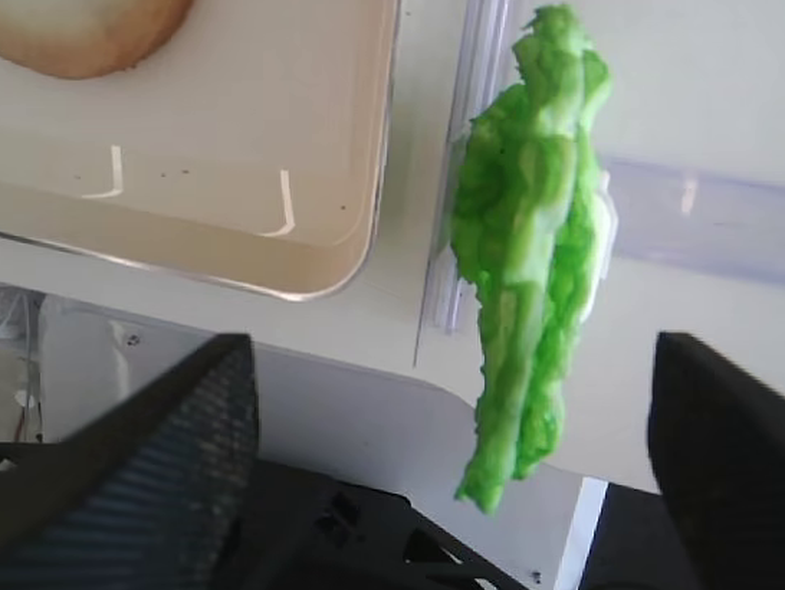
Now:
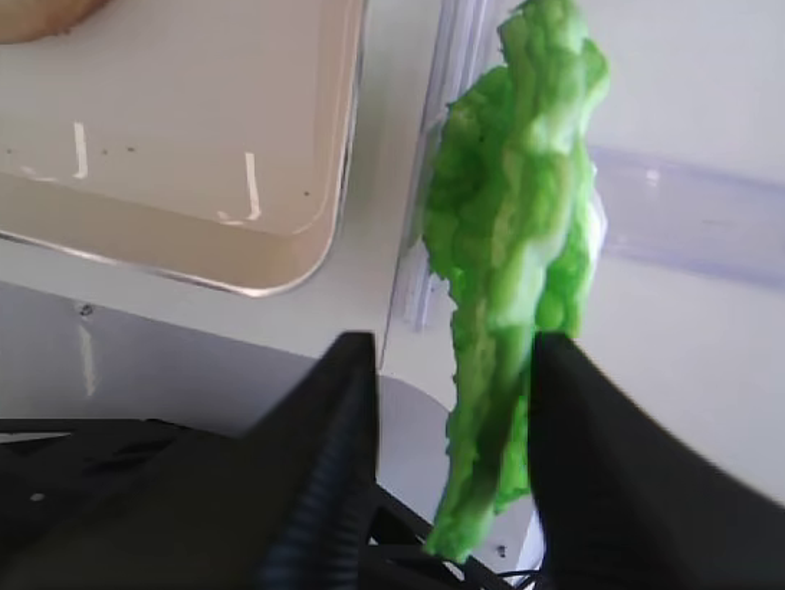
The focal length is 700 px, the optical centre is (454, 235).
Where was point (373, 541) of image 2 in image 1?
[407, 561]
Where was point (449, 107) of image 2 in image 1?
[472, 122]
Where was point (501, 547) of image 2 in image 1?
[536, 573]
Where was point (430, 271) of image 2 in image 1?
[458, 275]
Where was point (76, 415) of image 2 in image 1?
hidden
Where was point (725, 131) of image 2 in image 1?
[727, 138]
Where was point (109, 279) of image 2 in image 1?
[165, 293]
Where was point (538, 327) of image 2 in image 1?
[551, 298]
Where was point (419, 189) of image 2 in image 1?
[446, 200]
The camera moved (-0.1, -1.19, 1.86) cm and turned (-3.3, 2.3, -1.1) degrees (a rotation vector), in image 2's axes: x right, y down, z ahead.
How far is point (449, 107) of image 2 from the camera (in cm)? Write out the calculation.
Same point in image 1: (472, 122)
Lens distortion: small
With the camera's turn undone = (472, 122) rotated by (3.3, -2.3, 1.1) degrees = (447, 80)
Disparity in y = 80 - 107 = -27 px
Pixels from centre = 80 - 235 = -155 px
Depth = (focal length × move down - pixels from centre × move ahead) / disparity = (700 × (-1.19) - (-155) × 1.86) / (-27) = (-833 - (-288.3)) / (-27) = -544.7 / (-27) = 20.2 cm
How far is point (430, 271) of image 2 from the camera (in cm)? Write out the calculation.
Same point in image 1: (458, 275)
Lens distortion: small
With the camera's turn undone = (458, 275) rotated by (3.3, -2.3, 1.1) degrees = (430, 234)
Disparity in y = 234 - 271 = -37 px
Pixels from centre = 234 - 235 = -1 px
Depth = (focal length × move down - pixels from centre × move ahead) / disparity = (700 × (-1.19) - (-1) × 1.86) / (-37) = (-833 - (-1.86)) / (-37) = -831.14 / (-37) = 22.5 cm
